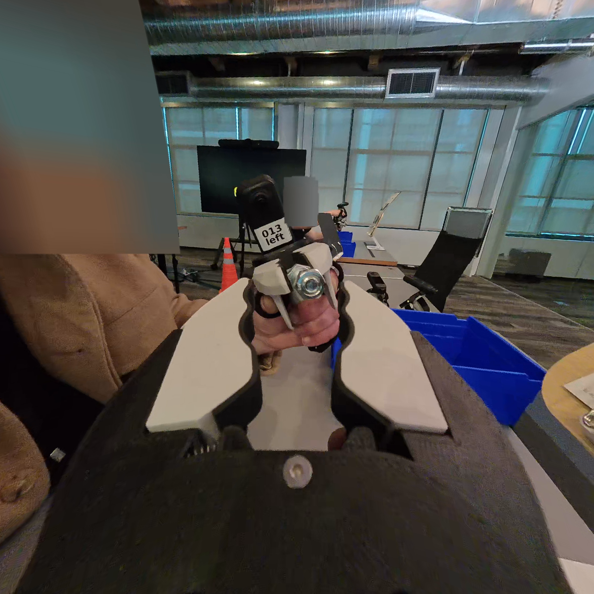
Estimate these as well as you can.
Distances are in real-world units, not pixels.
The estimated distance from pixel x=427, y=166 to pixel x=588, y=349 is 5.43 metres.
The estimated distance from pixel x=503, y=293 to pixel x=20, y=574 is 4.91 metres.
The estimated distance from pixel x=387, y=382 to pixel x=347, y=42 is 3.76 metres.
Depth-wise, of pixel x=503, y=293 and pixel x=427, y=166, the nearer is pixel x=503, y=293.
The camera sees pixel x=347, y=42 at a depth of 2.63 metres.
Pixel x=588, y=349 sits 0.22 metres from the camera.
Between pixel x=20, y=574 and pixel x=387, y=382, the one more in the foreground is pixel x=387, y=382.
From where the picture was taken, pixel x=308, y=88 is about 3.77 metres away.
